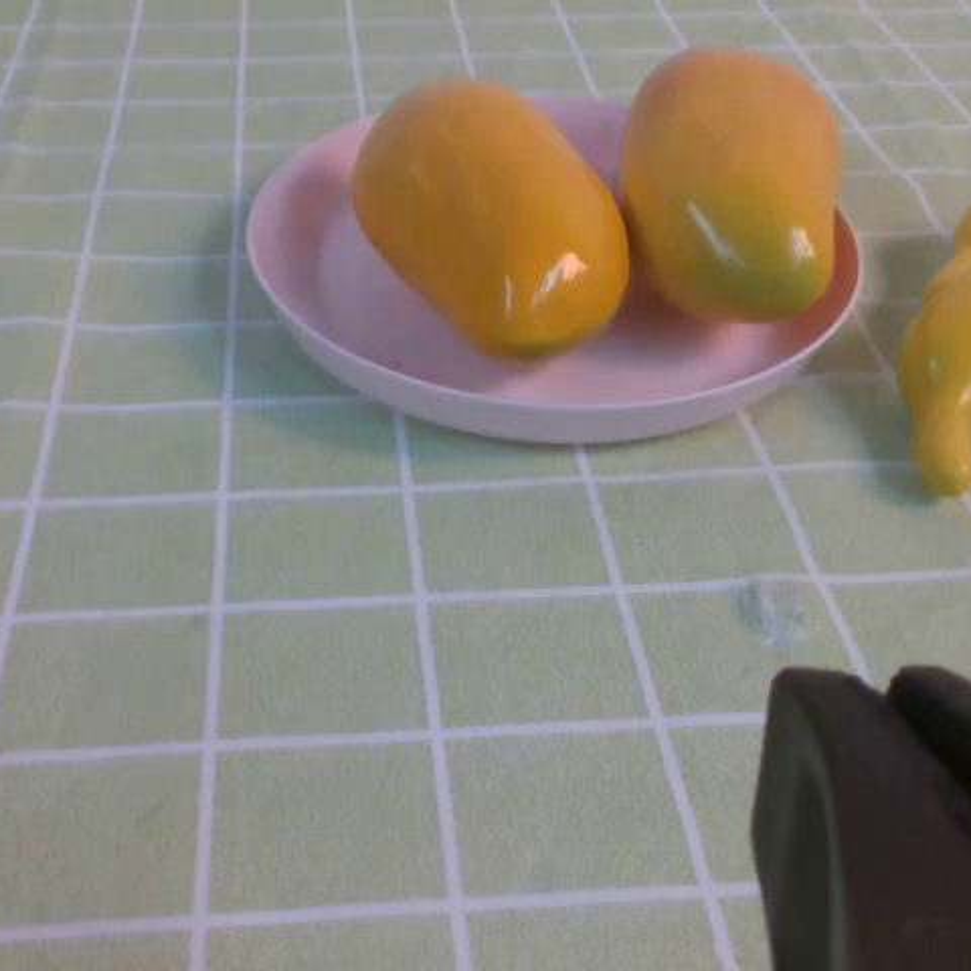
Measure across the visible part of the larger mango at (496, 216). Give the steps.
True size ≈ 6.2 cm
Opposite edges: (421, 292), (570, 143)
Size in pixels = √((570 - 421)² + (292 - 143)²) = 211 px
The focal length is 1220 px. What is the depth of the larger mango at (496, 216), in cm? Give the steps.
Distance = focal length × true size / size in pixels = 1220 × 6.2 / 211 = 35.8 cm
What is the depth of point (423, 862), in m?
0.238
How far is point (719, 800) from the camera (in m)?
0.249
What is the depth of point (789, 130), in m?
0.348
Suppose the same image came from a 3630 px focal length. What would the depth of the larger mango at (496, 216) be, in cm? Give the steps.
Distance = focal length × true size / size in pixels = 3630 × 6.2 / 211 = 106.7 cm
